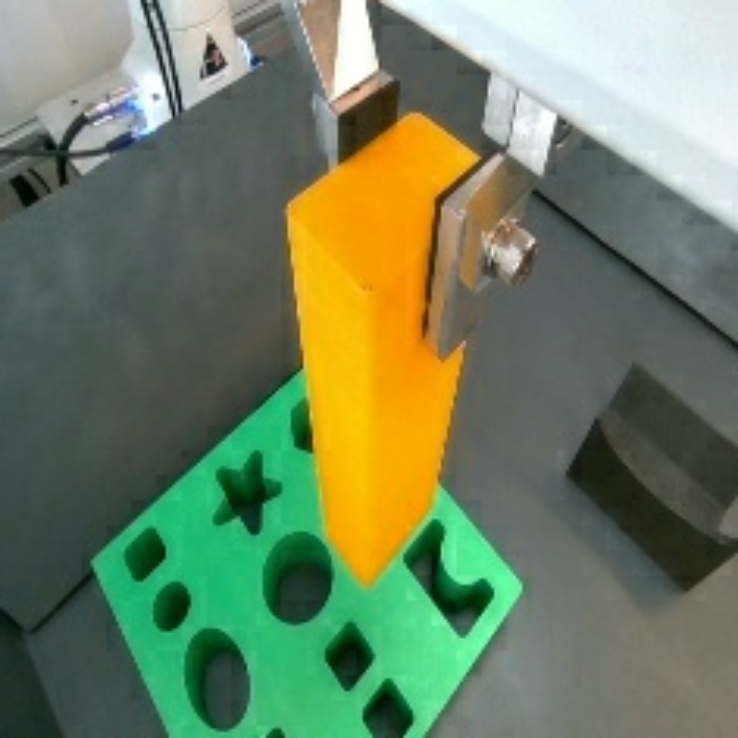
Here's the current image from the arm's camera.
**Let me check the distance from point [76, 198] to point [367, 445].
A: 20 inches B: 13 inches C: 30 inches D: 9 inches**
B

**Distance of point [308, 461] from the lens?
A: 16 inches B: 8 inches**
A

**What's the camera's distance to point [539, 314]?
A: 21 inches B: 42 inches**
A

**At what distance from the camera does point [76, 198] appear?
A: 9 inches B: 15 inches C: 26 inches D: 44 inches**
B

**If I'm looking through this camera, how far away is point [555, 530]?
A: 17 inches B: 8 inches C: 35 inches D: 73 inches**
A

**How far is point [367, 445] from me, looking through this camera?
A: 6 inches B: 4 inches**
A

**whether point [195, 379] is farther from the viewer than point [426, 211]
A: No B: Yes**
B

